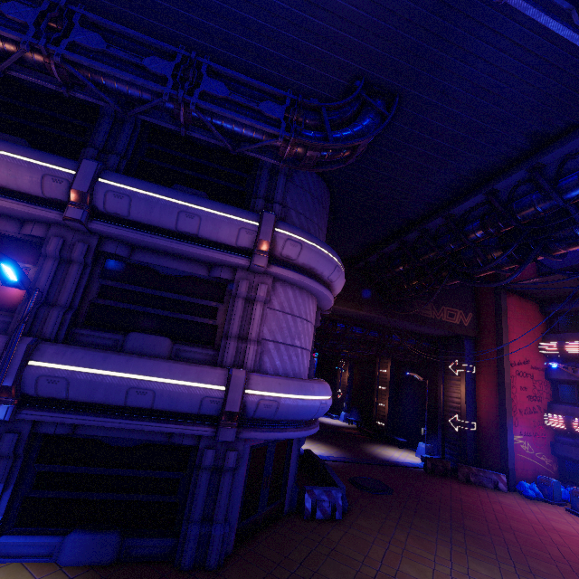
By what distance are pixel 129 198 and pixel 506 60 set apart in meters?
9.88

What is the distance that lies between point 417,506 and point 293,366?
31.4ft

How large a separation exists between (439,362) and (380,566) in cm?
1786

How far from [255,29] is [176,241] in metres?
5.60

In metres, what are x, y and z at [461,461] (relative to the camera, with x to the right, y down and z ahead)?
(11.64, 11.64, 19.55)

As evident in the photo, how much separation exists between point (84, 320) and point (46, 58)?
19.3ft

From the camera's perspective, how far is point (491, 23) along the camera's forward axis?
20.5 feet

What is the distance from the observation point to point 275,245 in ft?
28.7

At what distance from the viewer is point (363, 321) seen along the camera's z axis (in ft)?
72.6

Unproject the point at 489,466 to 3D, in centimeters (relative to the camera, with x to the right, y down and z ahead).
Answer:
(1292, 1141, 1867)

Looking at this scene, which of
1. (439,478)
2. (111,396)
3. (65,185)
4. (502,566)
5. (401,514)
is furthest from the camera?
(439,478)

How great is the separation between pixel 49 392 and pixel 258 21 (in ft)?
32.1

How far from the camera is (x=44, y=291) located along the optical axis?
7.41m

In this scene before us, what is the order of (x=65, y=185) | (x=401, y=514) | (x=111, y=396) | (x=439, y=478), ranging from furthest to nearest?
(x=439, y=478), (x=401, y=514), (x=65, y=185), (x=111, y=396)

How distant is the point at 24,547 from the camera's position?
6.45m

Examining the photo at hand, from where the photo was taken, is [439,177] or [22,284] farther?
[439,177]

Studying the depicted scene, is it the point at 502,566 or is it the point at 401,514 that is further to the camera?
the point at 401,514

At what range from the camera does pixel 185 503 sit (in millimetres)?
7590

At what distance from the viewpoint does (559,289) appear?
19172 mm

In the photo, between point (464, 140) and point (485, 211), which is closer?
point (464, 140)

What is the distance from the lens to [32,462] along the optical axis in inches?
271

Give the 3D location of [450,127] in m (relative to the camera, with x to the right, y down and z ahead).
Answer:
(4.88, -4.94, 8.80)

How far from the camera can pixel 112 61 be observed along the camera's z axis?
6.06 metres
